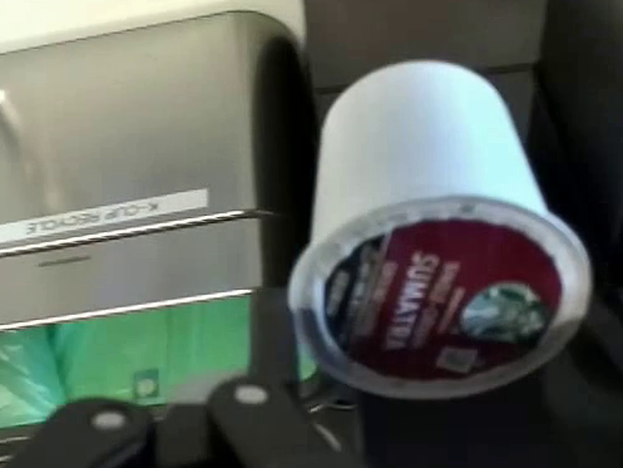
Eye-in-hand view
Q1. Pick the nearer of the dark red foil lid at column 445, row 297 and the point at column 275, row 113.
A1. The dark red foil lid at column 445, row 297 is closer.

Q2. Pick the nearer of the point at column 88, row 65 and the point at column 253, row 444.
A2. The point at column 253, row 444 is closer.

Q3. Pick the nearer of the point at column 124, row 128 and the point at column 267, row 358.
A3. The point at column 267, row 358 is closer.

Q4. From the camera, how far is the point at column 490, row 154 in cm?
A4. Depth: 15.5 centimetres.

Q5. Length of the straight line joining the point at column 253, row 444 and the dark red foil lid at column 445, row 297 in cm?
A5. It's about 5.5 centimetres.

